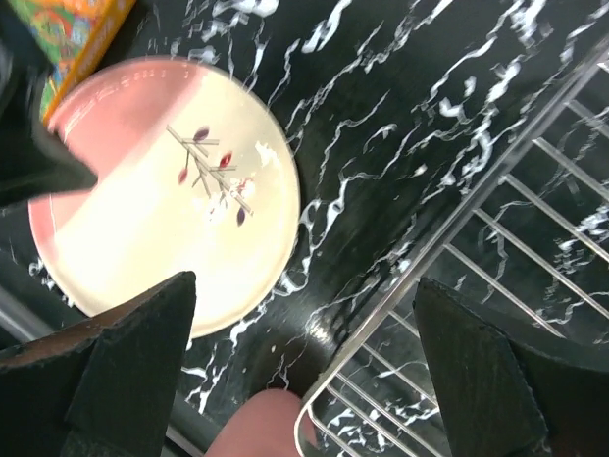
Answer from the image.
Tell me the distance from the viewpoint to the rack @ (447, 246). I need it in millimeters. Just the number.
283
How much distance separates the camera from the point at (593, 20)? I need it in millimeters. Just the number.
264
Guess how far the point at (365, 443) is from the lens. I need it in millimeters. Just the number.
298
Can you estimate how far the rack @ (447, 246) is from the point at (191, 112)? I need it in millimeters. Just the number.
214
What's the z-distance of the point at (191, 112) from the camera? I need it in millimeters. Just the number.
286
